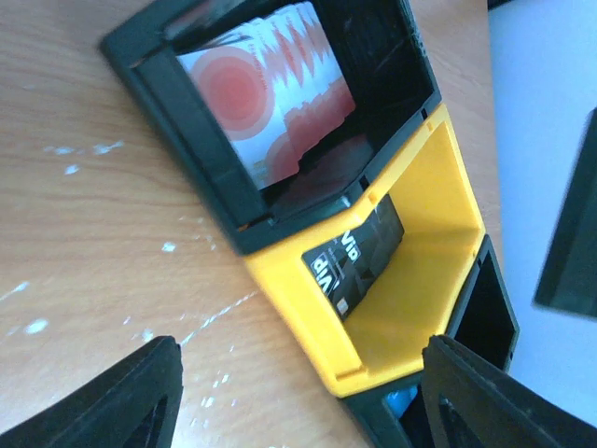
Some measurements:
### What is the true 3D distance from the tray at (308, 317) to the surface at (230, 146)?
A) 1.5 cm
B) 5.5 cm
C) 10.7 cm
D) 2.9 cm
C

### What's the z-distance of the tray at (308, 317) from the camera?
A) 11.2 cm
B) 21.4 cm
B

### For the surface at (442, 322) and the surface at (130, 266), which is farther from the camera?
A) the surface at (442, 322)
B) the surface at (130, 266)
A

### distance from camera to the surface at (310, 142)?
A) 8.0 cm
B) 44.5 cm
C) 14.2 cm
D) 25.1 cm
D

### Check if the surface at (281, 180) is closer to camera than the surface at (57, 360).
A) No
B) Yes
A

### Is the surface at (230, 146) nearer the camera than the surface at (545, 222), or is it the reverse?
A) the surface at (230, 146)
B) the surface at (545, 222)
A

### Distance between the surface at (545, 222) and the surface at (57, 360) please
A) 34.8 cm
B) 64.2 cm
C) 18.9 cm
B

